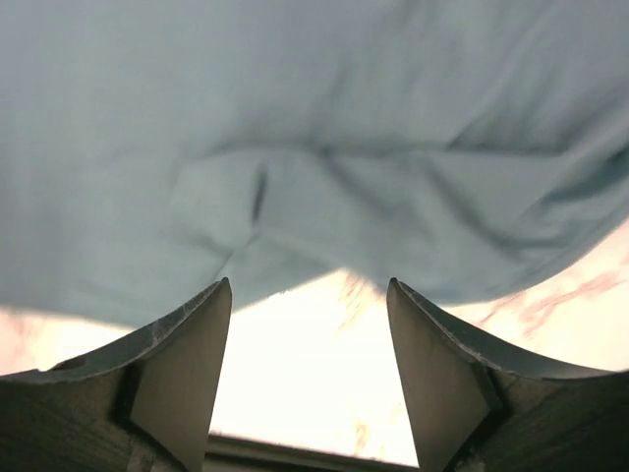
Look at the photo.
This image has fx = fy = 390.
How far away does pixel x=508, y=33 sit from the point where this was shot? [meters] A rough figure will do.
0.25 m.
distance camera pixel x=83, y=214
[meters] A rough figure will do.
0.33 m.
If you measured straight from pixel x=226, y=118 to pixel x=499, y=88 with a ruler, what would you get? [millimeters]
195 mm.
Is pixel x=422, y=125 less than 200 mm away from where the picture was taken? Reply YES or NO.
NO.
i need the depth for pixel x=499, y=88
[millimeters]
255 mm.
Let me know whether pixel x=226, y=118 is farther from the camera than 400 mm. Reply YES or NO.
NO.
